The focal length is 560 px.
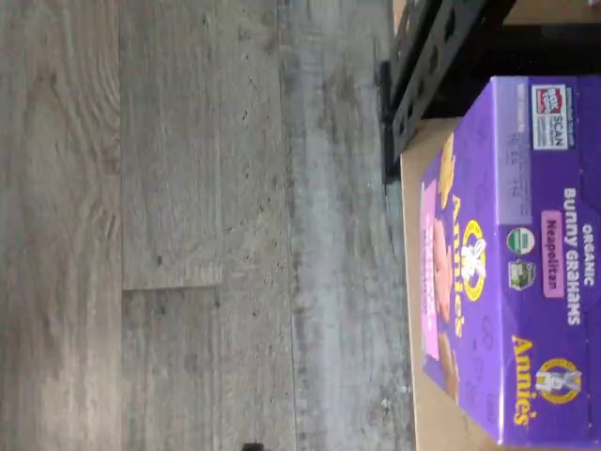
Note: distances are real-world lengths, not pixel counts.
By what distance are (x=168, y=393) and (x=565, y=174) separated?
0.365 metres

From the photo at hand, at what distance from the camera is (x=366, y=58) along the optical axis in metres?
0.507

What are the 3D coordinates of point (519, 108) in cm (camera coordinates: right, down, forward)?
(8.0, -4.8, 21.5)

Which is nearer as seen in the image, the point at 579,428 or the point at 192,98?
the point at 579,428

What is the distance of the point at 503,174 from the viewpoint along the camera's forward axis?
21.3cm

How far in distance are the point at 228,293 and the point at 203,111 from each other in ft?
0.531

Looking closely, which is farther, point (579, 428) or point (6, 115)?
point (6, 115)

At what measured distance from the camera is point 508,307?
0.682 feet

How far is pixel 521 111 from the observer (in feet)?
0.706

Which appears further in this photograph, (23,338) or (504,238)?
(23,338)

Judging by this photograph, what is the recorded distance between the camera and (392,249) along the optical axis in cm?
48.6

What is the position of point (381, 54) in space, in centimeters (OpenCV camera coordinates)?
(6.5, -16.2, 50.8)

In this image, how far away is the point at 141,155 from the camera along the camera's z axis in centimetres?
49.5

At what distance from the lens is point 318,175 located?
1.619 feet

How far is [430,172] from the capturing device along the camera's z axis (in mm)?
356

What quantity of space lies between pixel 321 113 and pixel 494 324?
1.065ft

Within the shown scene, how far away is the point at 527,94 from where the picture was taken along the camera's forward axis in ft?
0.708

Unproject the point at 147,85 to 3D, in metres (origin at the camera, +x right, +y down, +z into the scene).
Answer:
(-0.142, -0.132, 0.503)

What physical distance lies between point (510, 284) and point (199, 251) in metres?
0.322

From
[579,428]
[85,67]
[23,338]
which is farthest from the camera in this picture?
[85,67]

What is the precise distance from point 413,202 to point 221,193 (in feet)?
0.564

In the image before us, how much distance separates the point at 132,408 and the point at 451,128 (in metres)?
0.336

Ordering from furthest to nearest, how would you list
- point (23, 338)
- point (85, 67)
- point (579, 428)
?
point (85, 67)
point (23, 338)
point (579, 428)
